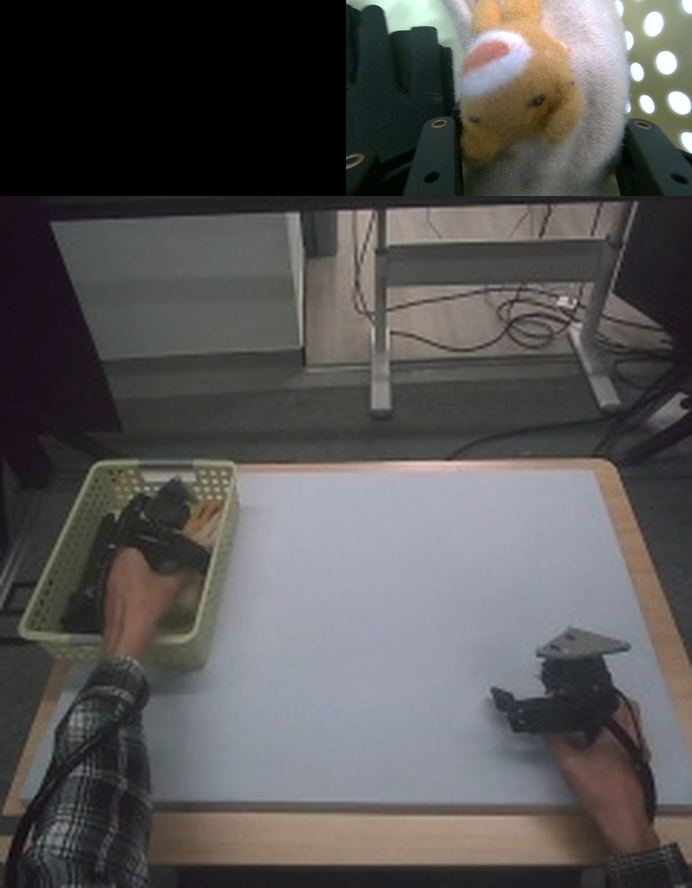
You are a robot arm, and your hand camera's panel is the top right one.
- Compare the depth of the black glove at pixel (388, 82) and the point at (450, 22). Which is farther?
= point at (450, 22)
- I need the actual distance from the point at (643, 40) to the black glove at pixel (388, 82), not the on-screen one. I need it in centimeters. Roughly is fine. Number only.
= 12
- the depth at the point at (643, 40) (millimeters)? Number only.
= 72
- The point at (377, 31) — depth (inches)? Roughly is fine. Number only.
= 4
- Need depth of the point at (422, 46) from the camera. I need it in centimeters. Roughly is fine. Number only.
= 10
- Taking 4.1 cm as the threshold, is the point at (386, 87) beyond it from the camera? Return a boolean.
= true
